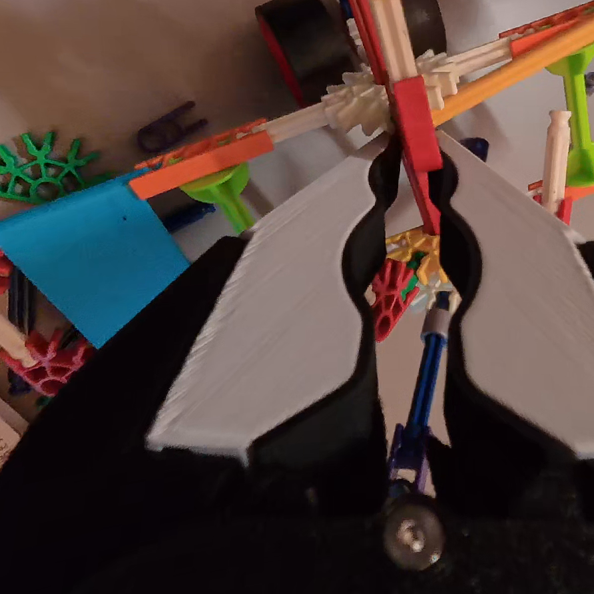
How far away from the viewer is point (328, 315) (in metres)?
0.08

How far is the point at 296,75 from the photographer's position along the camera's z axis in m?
0.17

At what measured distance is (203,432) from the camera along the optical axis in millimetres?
73

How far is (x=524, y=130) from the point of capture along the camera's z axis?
0.23 m

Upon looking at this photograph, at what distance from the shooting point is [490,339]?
0.07 m

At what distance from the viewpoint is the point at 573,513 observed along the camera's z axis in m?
0.06
